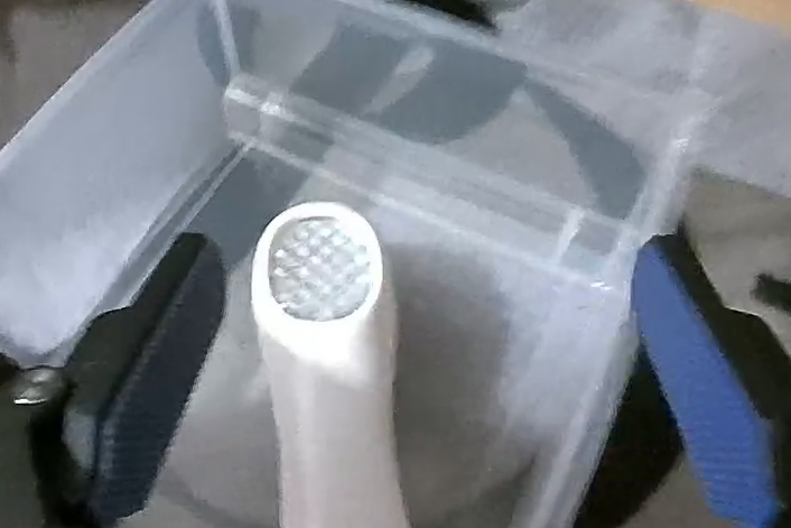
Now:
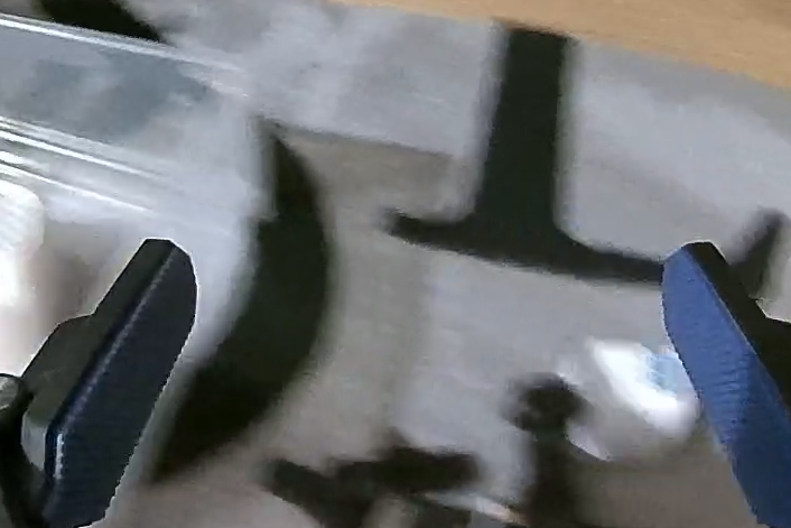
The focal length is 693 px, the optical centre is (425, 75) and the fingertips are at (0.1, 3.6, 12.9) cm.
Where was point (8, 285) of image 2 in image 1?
[342, 347]
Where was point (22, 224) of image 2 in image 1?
[366, 270]
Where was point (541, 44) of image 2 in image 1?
out of view
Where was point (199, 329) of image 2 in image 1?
[576, 405]
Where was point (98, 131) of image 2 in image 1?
[423, 132]
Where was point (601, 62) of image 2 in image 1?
out of view
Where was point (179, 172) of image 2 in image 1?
[541, 202]
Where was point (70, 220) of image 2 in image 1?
[389, 243]
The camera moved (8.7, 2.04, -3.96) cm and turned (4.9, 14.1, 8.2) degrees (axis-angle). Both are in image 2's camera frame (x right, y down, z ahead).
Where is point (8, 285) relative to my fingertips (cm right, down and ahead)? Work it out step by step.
Match in image 1: (342, 347)
Lens distortion: too large to triangulate
Depth ≈ 18.7 cm
Right of the camera ≈ -13.5 cm
Down from the camera ≈ 6.8 cm
Offset = (right, down, depth) - fingertips = (-13.5, 6.8, 18.7) - (0.1, 3.6, 12.9) = (-13.6, 3.2, 5.8) cm
Is that point where the fingertips would close? no
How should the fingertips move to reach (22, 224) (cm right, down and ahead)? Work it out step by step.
Match in image 1: (366, 270)
Lens distortion: too large to triangulate
Depth ≈ 20.2 cm
Right of the camera ≈ -13.6 cm
Down from the camera ≈ 5.1 cm
Offset = (right, down, depth) - fingertips = (-13.6, 5.1, 20.2) - (0.1, 3.6, 12.9) = (-13.7, 1.5, 7.3) cm
Is that point where the fingertips would close? no
